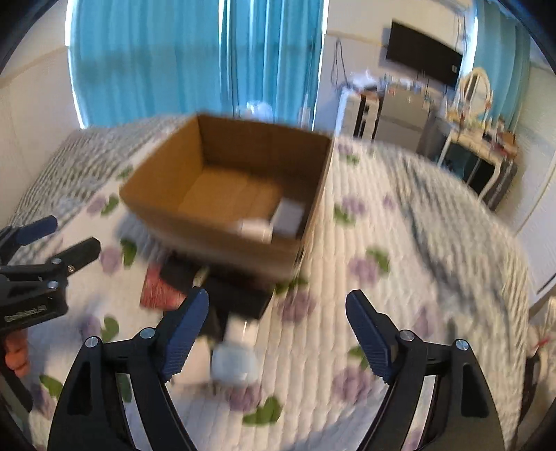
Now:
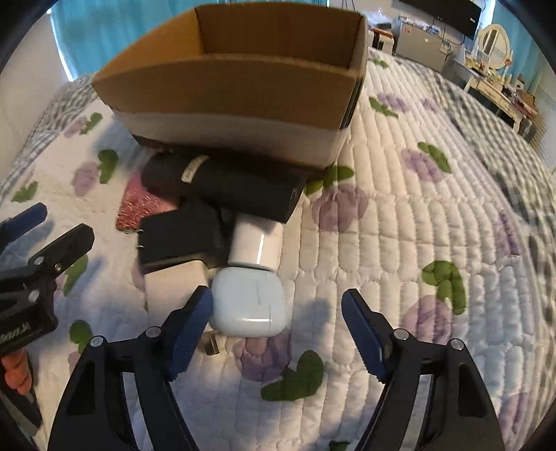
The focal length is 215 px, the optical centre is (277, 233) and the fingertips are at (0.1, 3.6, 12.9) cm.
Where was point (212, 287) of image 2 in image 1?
[213, 355]
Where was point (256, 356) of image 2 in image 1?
[239, 397]
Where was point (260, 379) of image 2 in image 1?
[242, 411]
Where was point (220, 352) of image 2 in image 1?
[216, 394]
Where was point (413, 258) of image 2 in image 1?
[342, 343]
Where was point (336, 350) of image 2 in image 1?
[289, 397]
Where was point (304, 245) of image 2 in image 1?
[271, 332]
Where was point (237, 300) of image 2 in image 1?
[227, 363]
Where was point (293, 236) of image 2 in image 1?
[265, 325]
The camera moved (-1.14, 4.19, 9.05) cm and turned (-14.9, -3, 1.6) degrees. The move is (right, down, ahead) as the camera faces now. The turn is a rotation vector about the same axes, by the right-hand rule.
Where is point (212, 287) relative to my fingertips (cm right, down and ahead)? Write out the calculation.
In image 1: (213, 355)
Lens distortion: too large to triangulate
Depth by eye ≈ 12.8 cm
Right of the camera ≈ -4.1 cm
Down from the camera ≈ 3.5 cm
Offset = (right, down, depth) - fingertips = (-4.1, 3.5, 12.8) - (0.1, 3.6, 12.9) = (-4.2, -0.1, -0.1) cm
Between the fingers? maybe
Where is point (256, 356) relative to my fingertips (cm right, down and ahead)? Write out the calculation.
In image 1: (239, 397)
Lens distortion: too large to triangulate
Depth by eye ≈ 12.2 cm
Right of the camera ≈ -1.4 cm
Down from the camera ≈ 8.0 cm
Offset = (right, down, depth) - fingertips = (-1.4, 8.0, 12.2) - (0.1, 3.6, 12.9) = (-1.5, 4.4, -0.7) cm
Between the fingers? no
